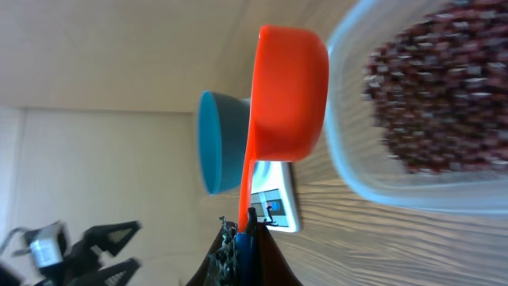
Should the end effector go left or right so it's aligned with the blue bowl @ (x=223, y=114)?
Left

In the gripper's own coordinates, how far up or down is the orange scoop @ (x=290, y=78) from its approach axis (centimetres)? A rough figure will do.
Up by 5 cm

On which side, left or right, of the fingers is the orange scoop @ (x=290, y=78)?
Right

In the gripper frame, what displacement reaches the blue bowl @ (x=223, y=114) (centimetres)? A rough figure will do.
Left by 4 cm, then down by 4 cm, then forward by 26 cm

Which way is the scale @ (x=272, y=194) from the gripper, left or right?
Right

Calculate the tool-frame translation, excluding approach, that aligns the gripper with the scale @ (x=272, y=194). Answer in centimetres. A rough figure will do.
Right by 3 cm, then down by 16 cm

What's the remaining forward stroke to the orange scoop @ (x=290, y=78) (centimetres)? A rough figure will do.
3 cm

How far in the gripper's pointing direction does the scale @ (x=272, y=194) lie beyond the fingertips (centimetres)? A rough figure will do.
25 cm

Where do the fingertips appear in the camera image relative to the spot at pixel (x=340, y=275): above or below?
Above

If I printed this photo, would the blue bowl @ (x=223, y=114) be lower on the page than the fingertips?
No

